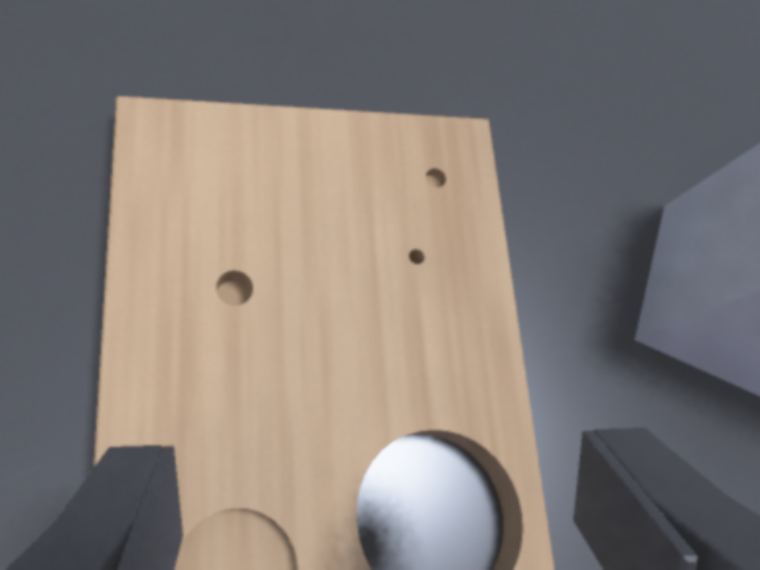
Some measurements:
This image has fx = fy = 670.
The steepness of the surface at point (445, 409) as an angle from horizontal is 0 deg.
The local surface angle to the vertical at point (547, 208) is 90 deg.
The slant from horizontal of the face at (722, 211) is 90 deg.
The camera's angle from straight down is 25 deg.
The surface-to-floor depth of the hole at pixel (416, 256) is 0.3 inches.
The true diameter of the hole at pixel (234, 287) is 0.4 inches.
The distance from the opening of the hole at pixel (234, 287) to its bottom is 0.3 inches.
